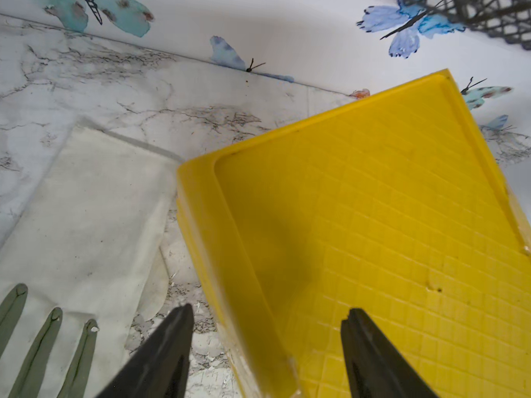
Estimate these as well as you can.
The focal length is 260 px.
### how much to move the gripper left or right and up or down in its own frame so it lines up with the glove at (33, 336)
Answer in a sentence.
The gripper should go 212 mm to the left and 145 mm down.

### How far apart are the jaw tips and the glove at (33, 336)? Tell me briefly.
271 mm, roughly.

